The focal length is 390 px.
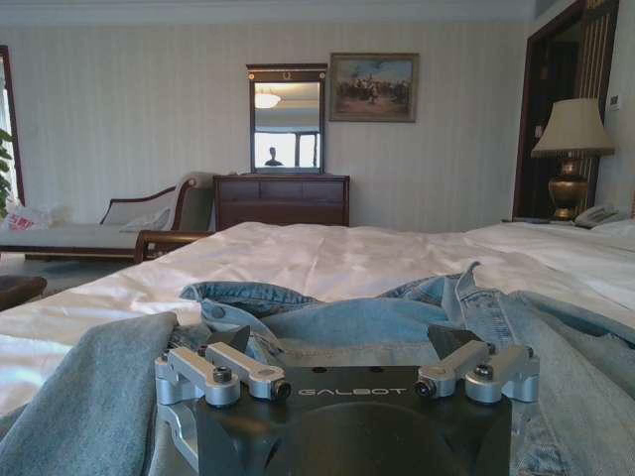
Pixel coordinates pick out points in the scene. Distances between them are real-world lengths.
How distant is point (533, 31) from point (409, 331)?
12.601 feet

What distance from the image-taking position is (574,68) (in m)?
3.29

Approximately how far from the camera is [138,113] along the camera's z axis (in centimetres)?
375.4

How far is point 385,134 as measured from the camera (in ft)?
12.03

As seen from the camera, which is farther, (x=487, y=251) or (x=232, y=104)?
(x=232, y=104)

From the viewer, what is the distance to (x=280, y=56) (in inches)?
142.07

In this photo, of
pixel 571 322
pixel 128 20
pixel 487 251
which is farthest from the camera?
pixel 128 20

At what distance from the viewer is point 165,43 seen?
3643 millimetres

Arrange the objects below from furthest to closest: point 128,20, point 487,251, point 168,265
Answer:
point 128,20, point 487,251, point 168,265

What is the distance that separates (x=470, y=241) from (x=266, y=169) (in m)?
2.52

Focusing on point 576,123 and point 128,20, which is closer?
point 576,123

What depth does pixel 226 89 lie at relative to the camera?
367.8 cm

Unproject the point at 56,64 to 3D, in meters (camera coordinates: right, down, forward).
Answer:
(-2.530, -1.709, 3.727)

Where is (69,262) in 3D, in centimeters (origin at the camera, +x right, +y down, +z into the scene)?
(-246.3, 19.3, 383.3)

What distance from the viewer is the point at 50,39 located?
3.69 meters

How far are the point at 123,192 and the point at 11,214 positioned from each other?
0.92 m

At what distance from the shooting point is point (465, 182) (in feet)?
12.12

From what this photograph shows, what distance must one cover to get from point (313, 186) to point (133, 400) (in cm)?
305.7

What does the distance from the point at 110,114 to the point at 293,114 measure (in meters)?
1.78

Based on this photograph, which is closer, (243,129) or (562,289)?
(562,289)

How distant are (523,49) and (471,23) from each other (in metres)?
0.52

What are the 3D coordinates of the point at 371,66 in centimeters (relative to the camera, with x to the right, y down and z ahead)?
(47.6, -161.1, 357.1)

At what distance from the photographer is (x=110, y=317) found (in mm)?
612
